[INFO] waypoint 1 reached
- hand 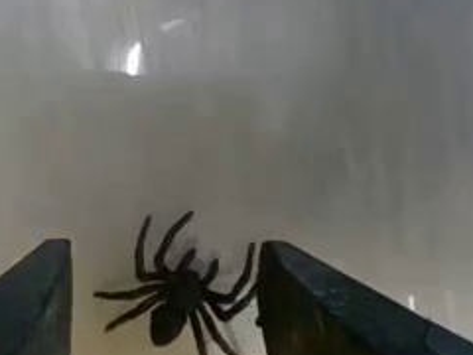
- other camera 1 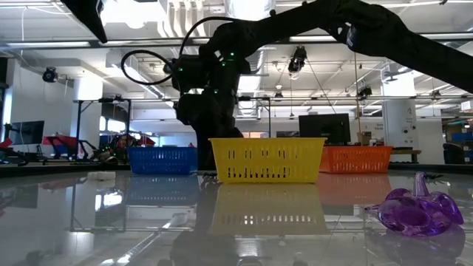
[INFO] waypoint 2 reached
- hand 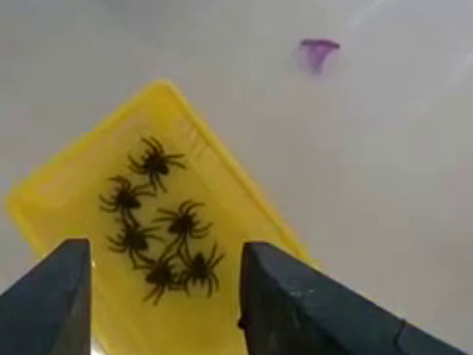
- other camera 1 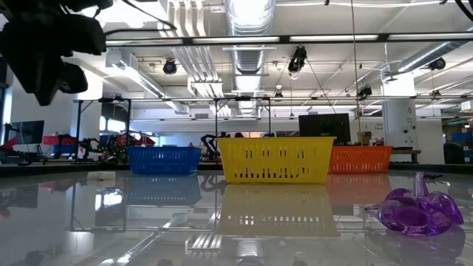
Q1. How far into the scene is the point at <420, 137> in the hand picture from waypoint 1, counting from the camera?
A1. ~4.8 inches

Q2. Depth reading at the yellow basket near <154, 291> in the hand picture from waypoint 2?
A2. ~15.0 inches

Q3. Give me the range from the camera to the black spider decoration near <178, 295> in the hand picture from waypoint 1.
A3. ~5.1 inches

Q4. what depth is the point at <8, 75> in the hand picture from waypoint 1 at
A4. ~4.7 inches

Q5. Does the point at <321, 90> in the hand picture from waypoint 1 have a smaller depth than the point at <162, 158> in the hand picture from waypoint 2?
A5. Yes

